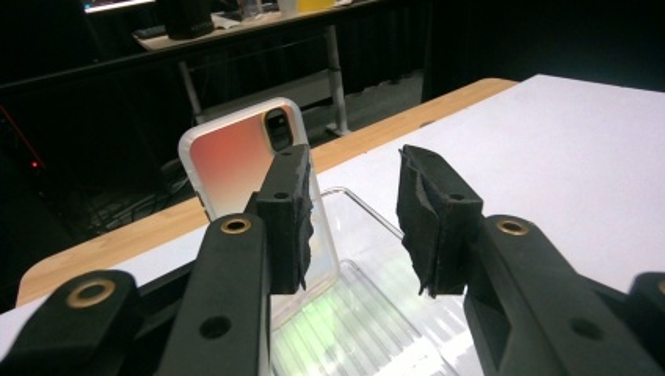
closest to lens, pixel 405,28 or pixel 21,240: pixel 21,240
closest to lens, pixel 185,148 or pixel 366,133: pixel 185,148
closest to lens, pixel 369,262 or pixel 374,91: pixel 369,262
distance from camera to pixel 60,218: 115.0 centimetres
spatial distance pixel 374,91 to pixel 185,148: 237.5 centimetres
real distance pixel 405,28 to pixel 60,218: 224.4 centimetres
